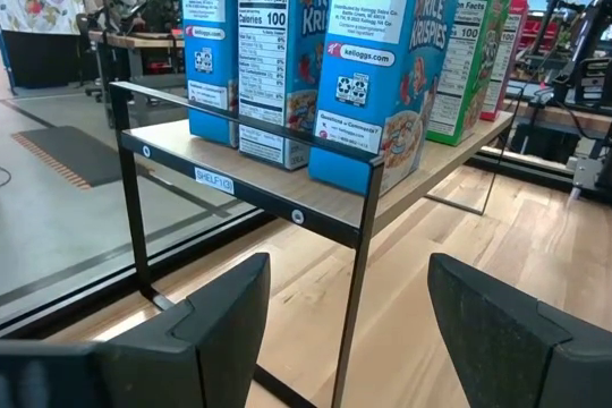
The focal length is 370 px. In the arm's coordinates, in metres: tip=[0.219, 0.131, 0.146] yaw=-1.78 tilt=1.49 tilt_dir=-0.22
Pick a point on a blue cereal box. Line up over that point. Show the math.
Blue cereal box: at (388, 34)
Where the gripper would land: below the picture
Error right in the picture ≈ 0.013 m
Error up in the picture ≈ 0.076 m
Picture right, in the arm's axes = (cos(yaw), sin(yaw)) = (cos(-1.78), sin(-1.78)) = (-0.208, -0.978)
Picture up, in the arm's axes = (-sin(yaw), cos(yaw)) = (0.978, -0.208)
Move = error right × picture right + error up × picture up = 0.013 × (-0.208, -0.978) + 0.076 × (0.978, -0.208) = (0.072, -0.029) m
New position = tip + move = (0.219, 0.131) + (0.072, -0.029) = (0.291, 0.102) m
Distance to move = √(0.072² + (-0.029)²) = 0.078 m
Lined up before the move (within 0.02 m)? 0.078 ≥ 0.02, so no
